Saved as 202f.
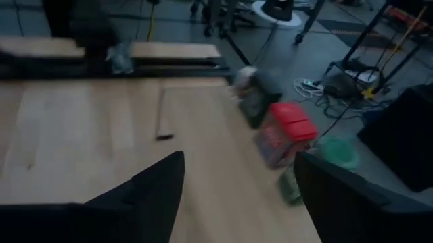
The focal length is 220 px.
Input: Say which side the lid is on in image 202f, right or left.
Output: right
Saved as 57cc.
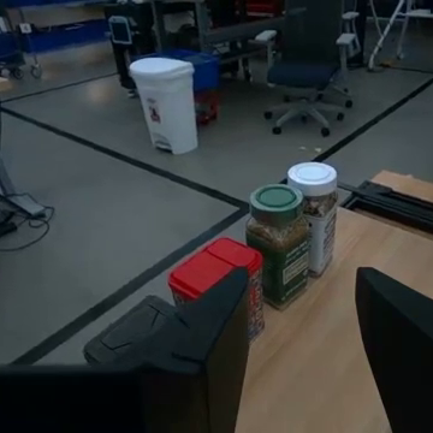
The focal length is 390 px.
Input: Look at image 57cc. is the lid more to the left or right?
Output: right
